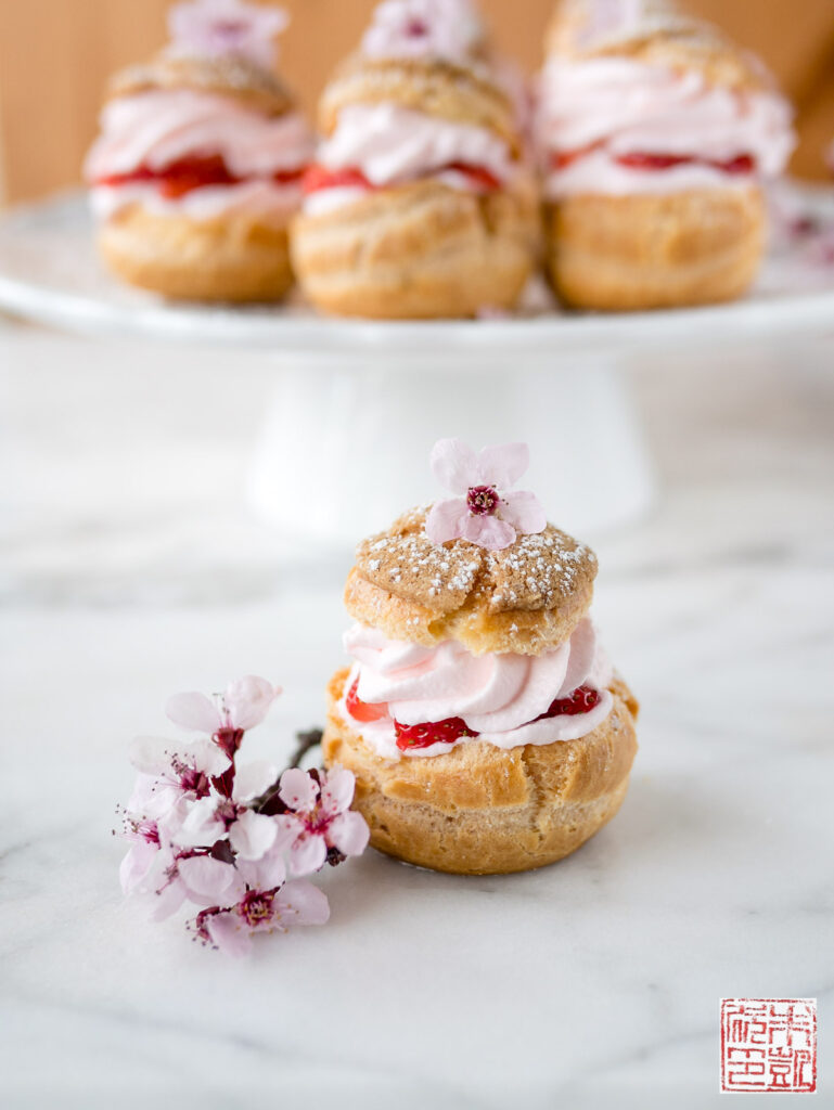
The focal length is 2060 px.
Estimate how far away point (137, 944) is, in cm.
37.2
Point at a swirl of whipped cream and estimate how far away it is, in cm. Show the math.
Position in the image: (474, 688)
Opposite edges: (345, 688), (607, 691)
Apparent size = √((607 − 345)² + (691 − 688)²) = 262 px
Real size ≈ 4.9 cm
Depth = focal length × real size ÷ apparent size = 2060 × 4.9 ÷ 262 = 38.5 cm
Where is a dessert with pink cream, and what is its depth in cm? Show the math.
Position in the image: (478, 680)
Opposite edges: (459, 440), (492, 873)
Apparent size = √((492 − 459)² + (873 − 440)²) = 434 px
Real size ≈ 8.1 cm
Depth = focal length × real size ÷ apparent size = 2060 × 8.1 ÷ 434 = 38.4 cm
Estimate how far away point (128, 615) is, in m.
0.527
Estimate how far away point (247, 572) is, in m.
0.557
